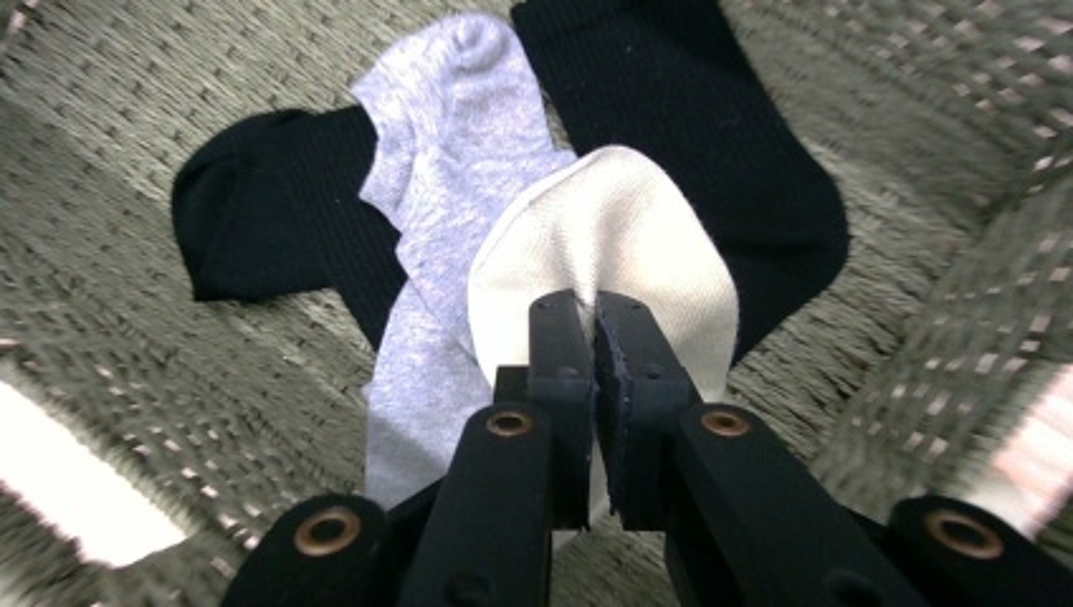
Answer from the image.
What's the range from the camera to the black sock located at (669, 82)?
20.5 cm
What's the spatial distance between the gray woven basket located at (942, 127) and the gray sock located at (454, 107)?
17.7 cm
